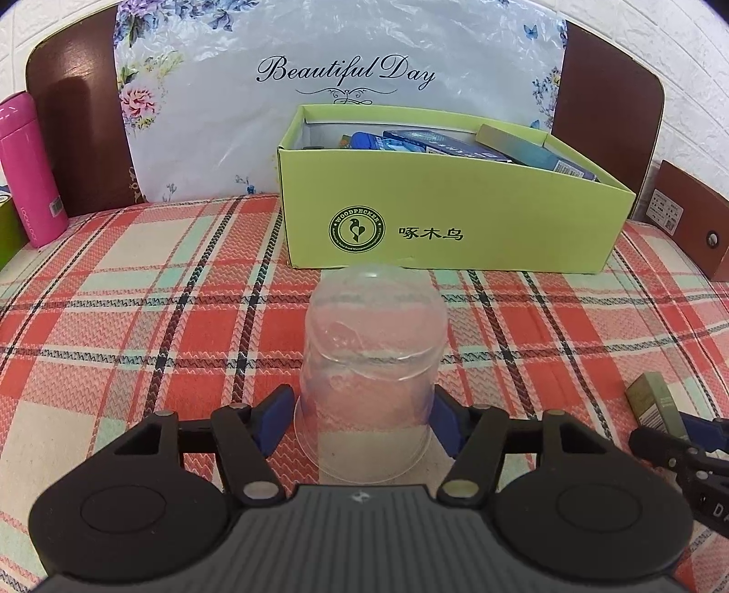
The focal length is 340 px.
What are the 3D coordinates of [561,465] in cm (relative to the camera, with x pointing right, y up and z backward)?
(4.6, -3.5, -6.1)

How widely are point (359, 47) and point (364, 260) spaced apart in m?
0.213

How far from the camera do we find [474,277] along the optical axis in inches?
9.48

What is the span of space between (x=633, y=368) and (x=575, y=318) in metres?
0.062

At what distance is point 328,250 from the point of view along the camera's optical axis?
0.734 ft

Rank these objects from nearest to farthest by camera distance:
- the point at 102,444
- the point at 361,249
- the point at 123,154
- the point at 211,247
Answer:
the point at 102,444 < the point at 361,249 < the point at 211,247 < the point at 123,154

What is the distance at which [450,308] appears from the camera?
0.215 m

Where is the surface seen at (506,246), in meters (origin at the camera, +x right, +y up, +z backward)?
(0.109, 0.046, -0.232)

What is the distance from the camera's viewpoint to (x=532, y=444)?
0.083 m

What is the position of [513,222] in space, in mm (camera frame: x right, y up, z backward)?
(108, 61, -215)

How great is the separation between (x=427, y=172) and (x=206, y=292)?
162 millimetres

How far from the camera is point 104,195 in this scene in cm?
31.2

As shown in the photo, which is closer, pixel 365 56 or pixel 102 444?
pixel 102 444

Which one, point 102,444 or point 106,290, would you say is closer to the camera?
point 102,444

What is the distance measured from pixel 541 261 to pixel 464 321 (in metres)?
0.099

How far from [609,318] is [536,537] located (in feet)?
0.826

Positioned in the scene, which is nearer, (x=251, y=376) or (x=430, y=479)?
(x=430, y=479)

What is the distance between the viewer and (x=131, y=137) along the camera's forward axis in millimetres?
270

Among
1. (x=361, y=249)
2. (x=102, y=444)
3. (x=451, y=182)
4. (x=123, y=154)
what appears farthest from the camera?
(x=123, y=154)

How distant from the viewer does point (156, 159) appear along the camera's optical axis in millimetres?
297

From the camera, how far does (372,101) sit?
29.0 centimetres

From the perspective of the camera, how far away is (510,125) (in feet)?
0.996

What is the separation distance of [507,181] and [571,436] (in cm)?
16.9
